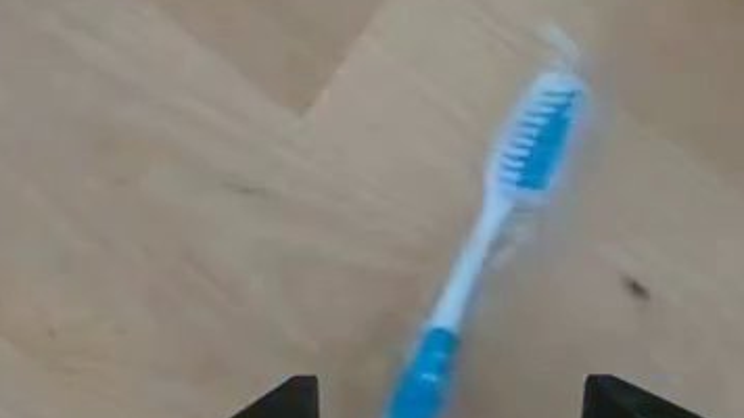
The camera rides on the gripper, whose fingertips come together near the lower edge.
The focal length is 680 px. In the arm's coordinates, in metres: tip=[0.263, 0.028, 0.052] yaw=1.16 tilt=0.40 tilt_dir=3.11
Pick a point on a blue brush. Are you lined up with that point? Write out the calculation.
Blue brush: at (450, 333)
Where the gripper would land: (465, 362)
Error right in the image ≈ -0.003 m
Error up in the image ≈ 0.007 m
Image right, in the arm's axes = (cos(yaw), sin(yaw)) = (cos(1.16), sin(1.16)) = (0.399, 0.917)
Image up, in the arm's axes = (-sin(yaw), cos(yaw)) = (-0.917, 0.399)
Move = error right × image right + error up × image up = -0.003 × (0.399, 0.917) + 0.007 × (-0.917, 0.399) = (-0.008, 0.000) m
Goal = tip + move = (0.263, 0.028) + (-0.008, 0.000) = (0.255, 0.028) m
Distance to move = √((-0.008)² + 0.000²) = 0.008 m
Lined up (within 0.02 m)? 0.008 < 0.02, so yes
